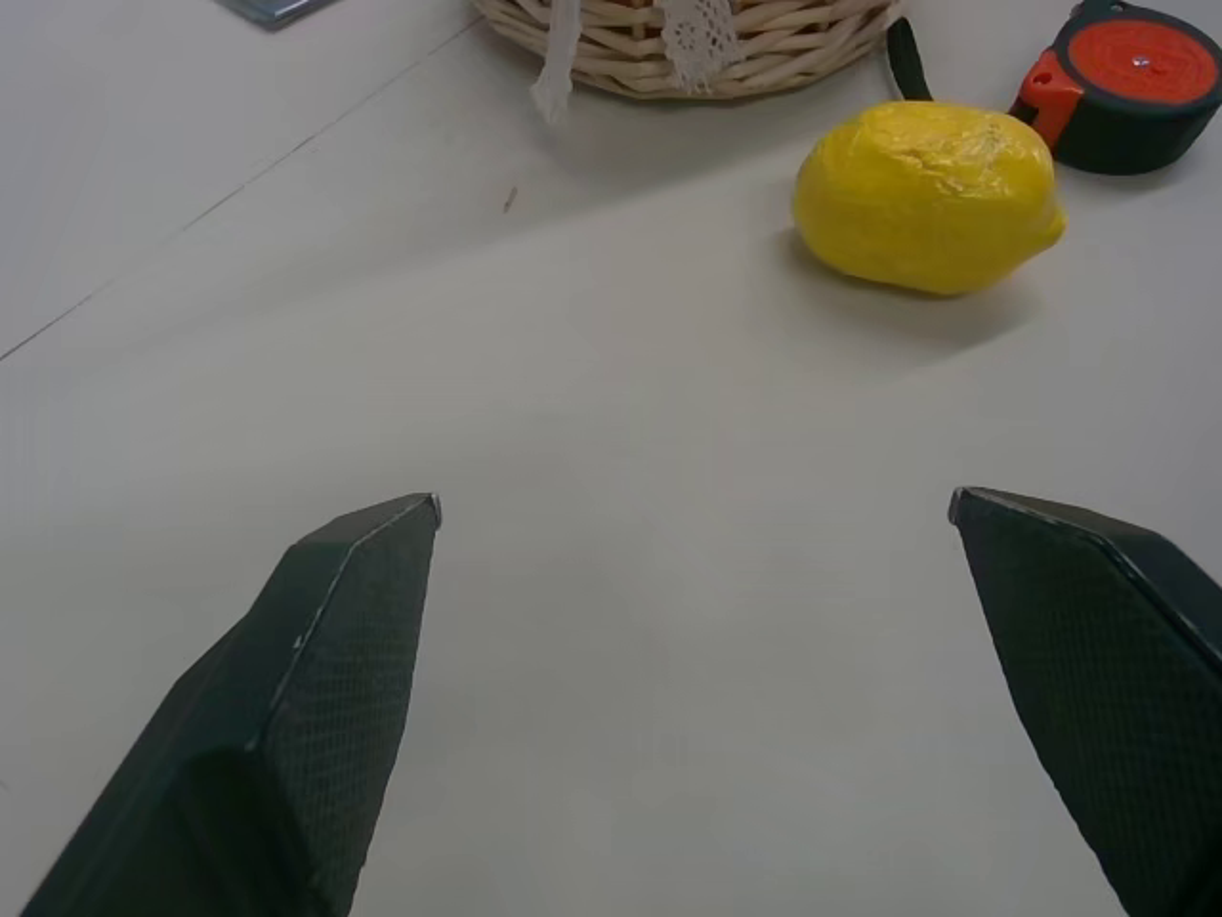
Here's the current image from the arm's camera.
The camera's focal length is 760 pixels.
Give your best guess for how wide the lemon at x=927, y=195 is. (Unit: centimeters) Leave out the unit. 5.3
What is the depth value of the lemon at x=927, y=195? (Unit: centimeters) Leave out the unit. 21.1
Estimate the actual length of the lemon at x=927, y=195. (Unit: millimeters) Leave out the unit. 77
